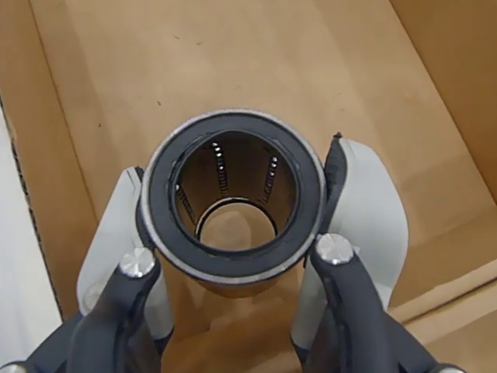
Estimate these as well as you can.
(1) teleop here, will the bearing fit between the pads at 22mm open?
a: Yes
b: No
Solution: b
